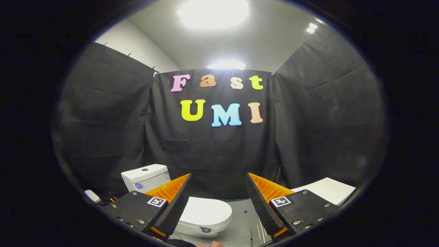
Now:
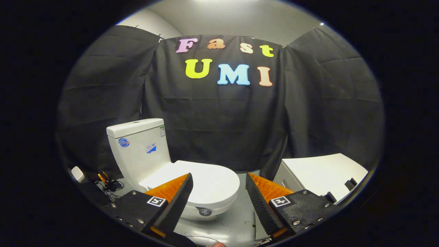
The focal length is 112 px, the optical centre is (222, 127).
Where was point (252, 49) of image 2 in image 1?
[242, 83]
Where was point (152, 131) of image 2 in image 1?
[159, 177]
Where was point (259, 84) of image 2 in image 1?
[250, 122]
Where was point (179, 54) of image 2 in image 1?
[174, 93]
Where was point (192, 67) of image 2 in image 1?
[188, 109]
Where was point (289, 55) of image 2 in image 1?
[278, 83]
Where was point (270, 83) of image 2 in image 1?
[261, 120]
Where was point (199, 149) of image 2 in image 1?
[201, 185]
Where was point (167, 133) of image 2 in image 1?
[170, 173]
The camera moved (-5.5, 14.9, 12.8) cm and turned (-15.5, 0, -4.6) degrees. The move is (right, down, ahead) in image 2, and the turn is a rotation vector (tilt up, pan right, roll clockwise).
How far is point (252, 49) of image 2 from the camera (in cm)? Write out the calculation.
Match in image 1: (242, 83)
Lens distortion: too large to triangulate
Depth by eye ≈ 108.0 cm
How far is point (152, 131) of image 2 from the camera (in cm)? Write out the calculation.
Match in image 1: (159, 177)
Lens distortion: too large to triangulate
Depth by eye ≈ 50.7 cm
